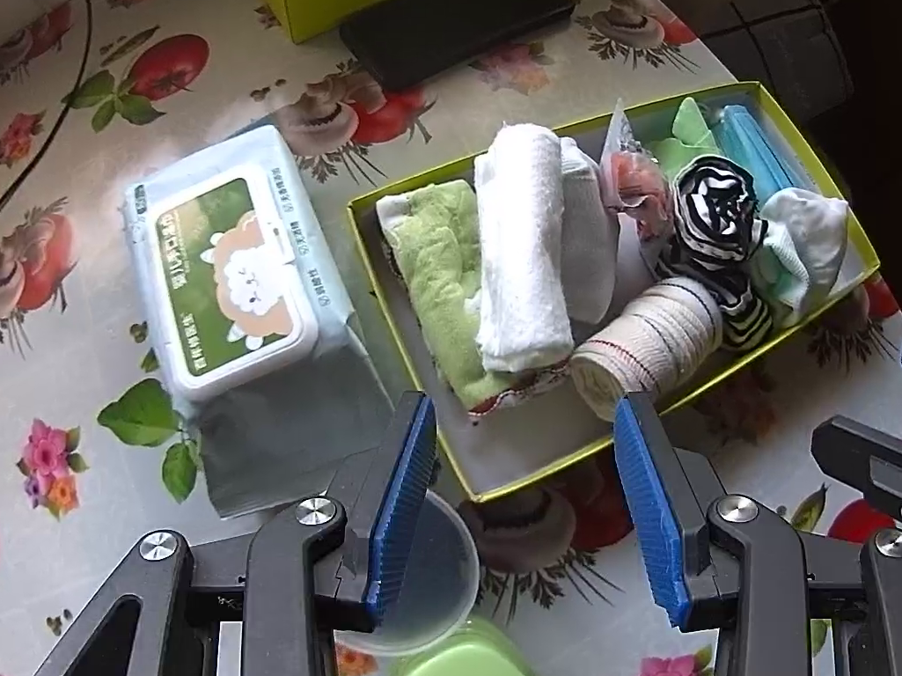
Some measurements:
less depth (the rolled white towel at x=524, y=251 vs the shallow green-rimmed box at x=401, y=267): The rolled white towel.
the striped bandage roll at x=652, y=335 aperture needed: 0.045 metres.
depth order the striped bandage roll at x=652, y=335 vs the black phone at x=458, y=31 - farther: The black phone.
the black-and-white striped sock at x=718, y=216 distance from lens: 0.254 metres.
